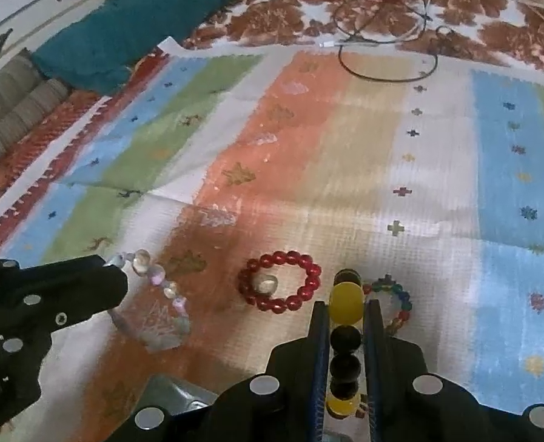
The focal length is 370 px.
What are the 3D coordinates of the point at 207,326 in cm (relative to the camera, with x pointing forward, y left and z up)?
(31.7, 5.9, -9.1)

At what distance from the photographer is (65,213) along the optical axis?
1.541ft

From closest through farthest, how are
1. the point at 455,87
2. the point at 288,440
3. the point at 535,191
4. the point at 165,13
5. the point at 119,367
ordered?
the point at 288,440, the point at 119,367, the point at 535,191, the point at 455,87, the point at 165,13

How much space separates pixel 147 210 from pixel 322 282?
0.230 m

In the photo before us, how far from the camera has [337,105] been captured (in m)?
0.511

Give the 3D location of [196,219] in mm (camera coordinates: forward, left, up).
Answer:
(408, 84, 2)

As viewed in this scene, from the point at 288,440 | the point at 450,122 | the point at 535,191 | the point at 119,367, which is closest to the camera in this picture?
the point at 288,440

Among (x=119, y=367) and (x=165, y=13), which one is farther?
(x=165, y=13)

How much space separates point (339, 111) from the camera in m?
0.501

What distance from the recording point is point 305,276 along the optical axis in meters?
0.337

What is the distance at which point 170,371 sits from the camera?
0.956ft

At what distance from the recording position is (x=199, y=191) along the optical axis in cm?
43.6

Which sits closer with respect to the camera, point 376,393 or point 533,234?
point 376,393

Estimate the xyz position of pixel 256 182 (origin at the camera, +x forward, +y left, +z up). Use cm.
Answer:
(43.0, 1.9, 4.4)

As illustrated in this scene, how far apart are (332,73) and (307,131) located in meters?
0.168

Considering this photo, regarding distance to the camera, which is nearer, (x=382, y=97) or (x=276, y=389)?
(x=276, y=389)

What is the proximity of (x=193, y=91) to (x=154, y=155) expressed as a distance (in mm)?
176

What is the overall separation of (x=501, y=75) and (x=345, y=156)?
0.356 m

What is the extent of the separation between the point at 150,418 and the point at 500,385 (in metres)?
0.267

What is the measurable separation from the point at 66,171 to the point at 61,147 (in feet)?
0.331

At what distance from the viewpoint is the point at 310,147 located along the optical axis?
1.502 feet

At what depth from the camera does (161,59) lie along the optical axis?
741mm

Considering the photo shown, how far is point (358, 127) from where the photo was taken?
0.470 metres
